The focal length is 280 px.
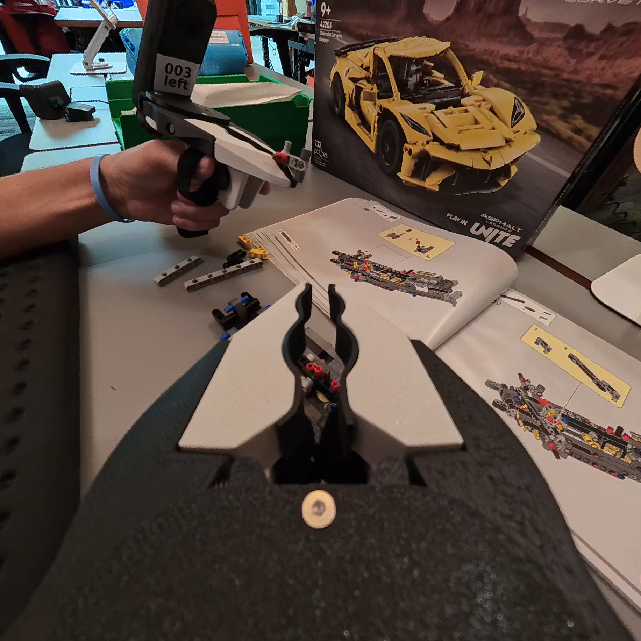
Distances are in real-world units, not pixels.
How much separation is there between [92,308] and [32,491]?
0.559 ft

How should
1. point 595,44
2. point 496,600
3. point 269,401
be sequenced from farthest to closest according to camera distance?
point 595,44
point 269,401
point 496,600

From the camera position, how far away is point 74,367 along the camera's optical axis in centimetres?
22.9

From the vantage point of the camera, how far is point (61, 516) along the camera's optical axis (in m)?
0.162

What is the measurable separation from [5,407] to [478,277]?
395mm

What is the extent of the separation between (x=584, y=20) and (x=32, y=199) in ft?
1.683

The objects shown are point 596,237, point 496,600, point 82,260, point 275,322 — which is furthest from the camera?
point 596,237

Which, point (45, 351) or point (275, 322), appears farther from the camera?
point (45, 351)

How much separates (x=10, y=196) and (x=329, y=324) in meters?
0.328

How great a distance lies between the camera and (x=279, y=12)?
3956mm

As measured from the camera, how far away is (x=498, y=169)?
312 millimetres

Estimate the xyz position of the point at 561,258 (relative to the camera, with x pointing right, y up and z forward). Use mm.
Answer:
(312, 80, 358)

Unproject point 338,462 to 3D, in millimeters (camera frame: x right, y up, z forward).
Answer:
(13, -96, 193)

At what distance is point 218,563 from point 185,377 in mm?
49

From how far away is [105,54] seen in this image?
119.6cm

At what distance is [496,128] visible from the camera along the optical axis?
295mm

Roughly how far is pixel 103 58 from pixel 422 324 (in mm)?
1685

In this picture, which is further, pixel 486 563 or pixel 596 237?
pixel 596 237

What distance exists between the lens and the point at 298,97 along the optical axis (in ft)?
1.548

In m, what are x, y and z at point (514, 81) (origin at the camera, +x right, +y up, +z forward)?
(0.190, 0.234, 0.268)

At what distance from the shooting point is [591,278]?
13.19 inches

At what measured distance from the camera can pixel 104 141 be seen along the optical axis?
0.561m
